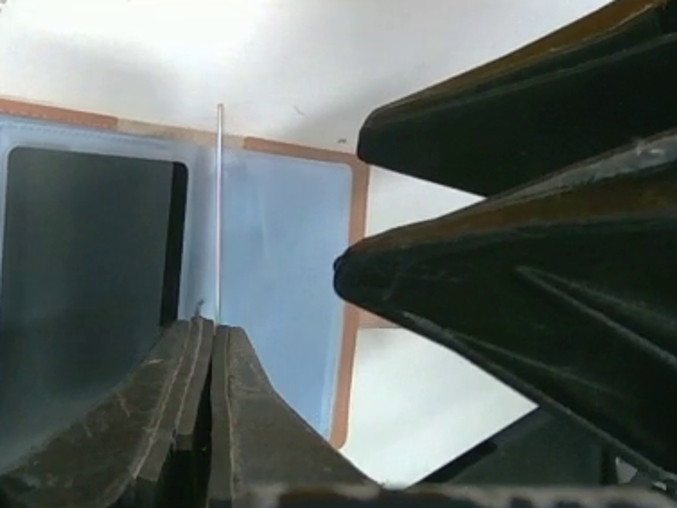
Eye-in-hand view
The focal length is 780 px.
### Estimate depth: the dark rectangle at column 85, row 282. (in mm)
196 mm

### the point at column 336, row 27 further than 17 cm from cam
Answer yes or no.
Yes

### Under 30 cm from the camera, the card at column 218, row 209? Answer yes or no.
Yes

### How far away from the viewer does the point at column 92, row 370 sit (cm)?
20.1 cm

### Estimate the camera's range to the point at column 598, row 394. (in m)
0.166 m

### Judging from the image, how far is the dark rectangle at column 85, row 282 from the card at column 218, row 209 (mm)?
50 mm

